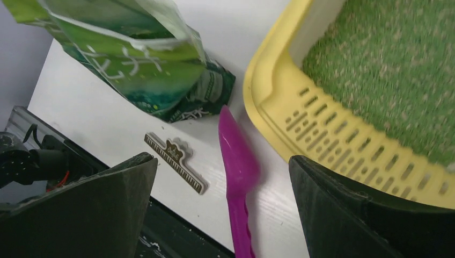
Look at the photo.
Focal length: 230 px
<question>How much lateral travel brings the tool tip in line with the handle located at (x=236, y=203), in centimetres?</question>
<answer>right: 1.6 centimetres</answer>
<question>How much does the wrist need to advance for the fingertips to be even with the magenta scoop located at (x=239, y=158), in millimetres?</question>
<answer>70 millimetres</answer>
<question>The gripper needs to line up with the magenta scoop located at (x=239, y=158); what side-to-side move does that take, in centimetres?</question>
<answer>right: 1.9 centimetres</answer>
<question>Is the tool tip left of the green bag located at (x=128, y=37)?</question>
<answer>no</answer>
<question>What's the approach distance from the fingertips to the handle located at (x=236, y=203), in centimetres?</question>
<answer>3.3 centimetres</answer>
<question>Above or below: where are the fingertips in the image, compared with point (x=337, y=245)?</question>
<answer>above</answer>
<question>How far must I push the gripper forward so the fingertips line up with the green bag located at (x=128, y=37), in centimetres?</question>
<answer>9.0 centimetres</answer>
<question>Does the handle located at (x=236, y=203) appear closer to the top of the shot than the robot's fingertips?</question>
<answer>no</answer>
